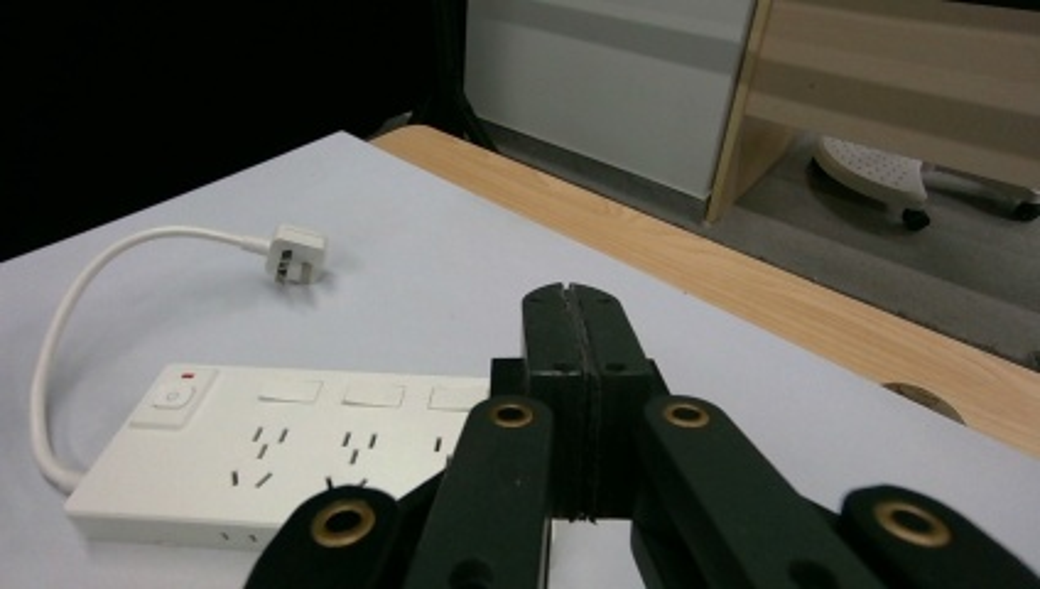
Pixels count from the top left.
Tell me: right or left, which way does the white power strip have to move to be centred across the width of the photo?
right
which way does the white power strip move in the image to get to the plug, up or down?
up
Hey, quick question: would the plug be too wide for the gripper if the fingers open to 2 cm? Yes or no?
Yes
